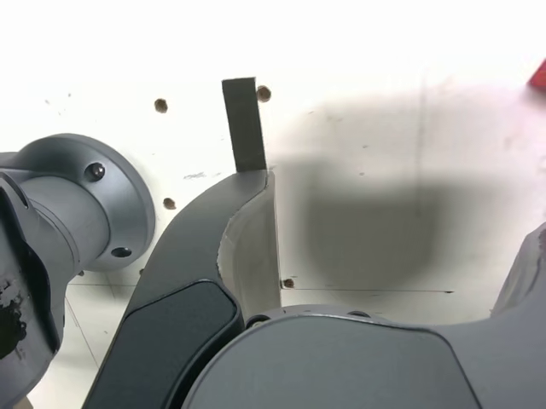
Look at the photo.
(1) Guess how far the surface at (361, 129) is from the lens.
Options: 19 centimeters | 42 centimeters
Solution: 19 centimeters
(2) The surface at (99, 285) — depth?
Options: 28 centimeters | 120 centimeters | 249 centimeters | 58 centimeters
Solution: 28 centimeters
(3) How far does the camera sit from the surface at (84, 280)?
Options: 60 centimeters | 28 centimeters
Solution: 28 centimeters
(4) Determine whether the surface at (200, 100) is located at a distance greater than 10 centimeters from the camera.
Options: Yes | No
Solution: Yes
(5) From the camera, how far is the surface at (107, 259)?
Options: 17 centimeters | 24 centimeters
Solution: 24 centimeters
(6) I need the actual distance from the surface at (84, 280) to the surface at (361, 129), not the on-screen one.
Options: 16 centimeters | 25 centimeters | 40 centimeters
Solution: 25 centimeters
